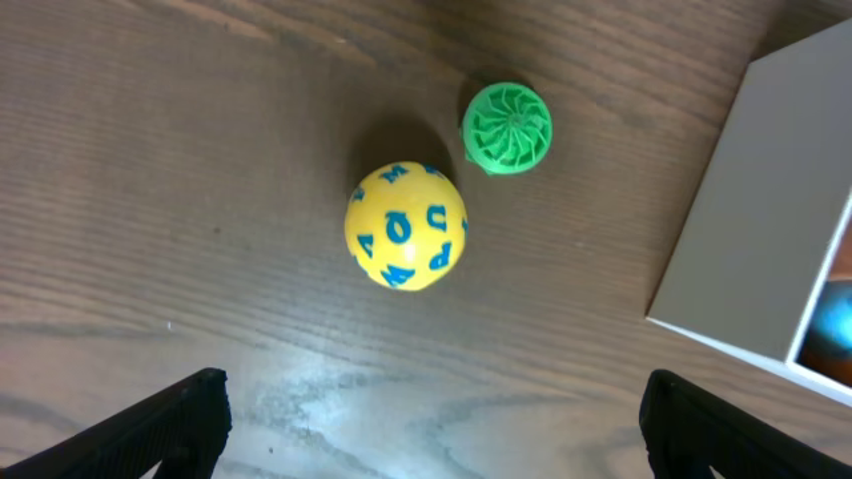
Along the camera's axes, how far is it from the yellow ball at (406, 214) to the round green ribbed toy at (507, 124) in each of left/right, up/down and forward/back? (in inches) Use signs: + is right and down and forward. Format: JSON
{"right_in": 2, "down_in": -2, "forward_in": 2}
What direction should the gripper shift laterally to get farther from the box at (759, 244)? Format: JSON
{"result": "left"}
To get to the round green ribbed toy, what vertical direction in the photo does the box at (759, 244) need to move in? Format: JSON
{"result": "up"}
